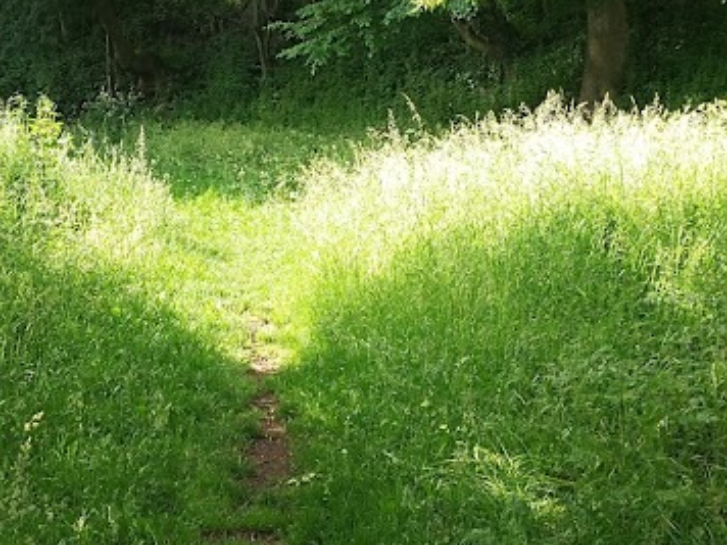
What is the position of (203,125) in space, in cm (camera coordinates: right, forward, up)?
(-394, 2243, 357)

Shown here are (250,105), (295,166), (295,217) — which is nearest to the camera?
(295,217)

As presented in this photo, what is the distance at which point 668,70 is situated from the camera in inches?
751

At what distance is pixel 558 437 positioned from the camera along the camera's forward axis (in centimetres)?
479

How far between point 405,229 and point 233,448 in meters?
3.46

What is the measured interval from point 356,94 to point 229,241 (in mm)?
12666

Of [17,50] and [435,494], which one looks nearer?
[435,494]

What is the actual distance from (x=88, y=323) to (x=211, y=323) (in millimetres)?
1473

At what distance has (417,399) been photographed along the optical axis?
570 centimetres

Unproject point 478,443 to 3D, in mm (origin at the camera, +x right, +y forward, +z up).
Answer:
(582, 4936, -891)

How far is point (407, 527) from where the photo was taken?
4.39 metres

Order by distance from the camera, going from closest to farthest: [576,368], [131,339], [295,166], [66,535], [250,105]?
[66,535] → [576,368] → [131,339] → [295,166] → [250,105]

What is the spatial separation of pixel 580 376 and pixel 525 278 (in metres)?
1.71

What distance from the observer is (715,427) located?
457 centimetres

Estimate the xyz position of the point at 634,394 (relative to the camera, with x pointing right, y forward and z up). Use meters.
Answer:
(1.35, 4.90, -0.62)

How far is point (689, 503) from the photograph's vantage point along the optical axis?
397cm

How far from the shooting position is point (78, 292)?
22.1 ft

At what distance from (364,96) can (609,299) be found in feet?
55.0

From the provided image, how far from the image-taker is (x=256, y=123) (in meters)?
23.3

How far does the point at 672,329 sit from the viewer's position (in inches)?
229

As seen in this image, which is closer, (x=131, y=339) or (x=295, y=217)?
(x=131, y=339)

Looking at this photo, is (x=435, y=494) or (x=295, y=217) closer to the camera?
(x=435, y=494)

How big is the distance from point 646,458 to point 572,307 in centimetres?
216
